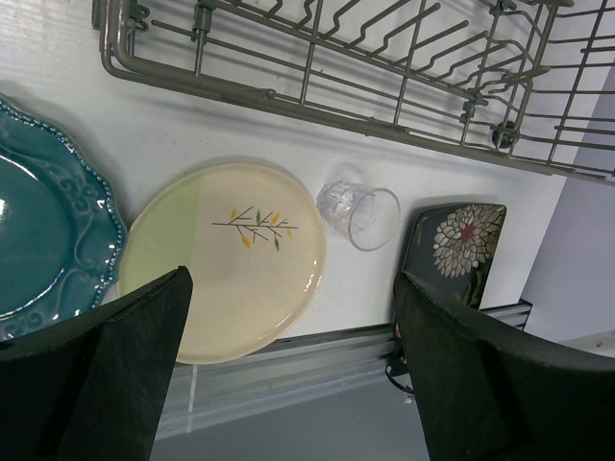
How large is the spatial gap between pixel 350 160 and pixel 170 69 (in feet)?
0.665

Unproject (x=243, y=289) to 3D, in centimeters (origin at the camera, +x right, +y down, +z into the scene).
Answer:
(-6.4, 5.8, 38.7)

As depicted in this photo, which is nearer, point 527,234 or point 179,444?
point 179,444

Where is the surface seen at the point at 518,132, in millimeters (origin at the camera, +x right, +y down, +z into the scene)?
(281, -134, 494)

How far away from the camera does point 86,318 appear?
0.311 feet

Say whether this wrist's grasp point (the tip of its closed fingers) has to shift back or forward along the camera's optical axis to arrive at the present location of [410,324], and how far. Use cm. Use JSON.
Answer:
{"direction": "back", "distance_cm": 2.3}

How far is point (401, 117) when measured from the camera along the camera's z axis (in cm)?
42.4

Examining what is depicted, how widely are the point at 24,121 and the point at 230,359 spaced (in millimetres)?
280

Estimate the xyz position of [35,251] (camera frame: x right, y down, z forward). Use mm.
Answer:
(-202, 13, 277)

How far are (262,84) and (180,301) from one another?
0.249m

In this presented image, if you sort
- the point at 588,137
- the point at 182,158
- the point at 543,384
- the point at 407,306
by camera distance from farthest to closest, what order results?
the point at 588,137 → the point at 182,158 → the point at 407,306 → the point at 543,384

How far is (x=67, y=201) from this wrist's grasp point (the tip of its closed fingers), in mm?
215

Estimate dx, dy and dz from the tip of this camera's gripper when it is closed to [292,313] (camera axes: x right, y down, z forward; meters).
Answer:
(-0.009, 0.074, 0.282)

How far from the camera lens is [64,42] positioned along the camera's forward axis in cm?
25.3

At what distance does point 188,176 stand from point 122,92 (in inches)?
3.09

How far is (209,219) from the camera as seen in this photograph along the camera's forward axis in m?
0.342

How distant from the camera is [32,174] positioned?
0.259m

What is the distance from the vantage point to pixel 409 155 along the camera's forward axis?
1.484ft

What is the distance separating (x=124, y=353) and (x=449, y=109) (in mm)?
460

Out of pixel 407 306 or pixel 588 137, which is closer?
pixel 407 306

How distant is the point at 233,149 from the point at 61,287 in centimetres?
17.8

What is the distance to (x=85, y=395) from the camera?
0.080 metres

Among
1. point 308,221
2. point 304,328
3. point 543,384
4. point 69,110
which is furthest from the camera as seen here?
point 304,328

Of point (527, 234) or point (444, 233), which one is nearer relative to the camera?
point (444, 233)

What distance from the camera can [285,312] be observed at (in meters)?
0.426

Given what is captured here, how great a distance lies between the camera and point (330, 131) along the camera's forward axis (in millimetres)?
384

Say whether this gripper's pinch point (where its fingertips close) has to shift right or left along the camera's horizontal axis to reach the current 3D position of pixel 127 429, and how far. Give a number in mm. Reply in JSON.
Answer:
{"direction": "left", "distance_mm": 41}
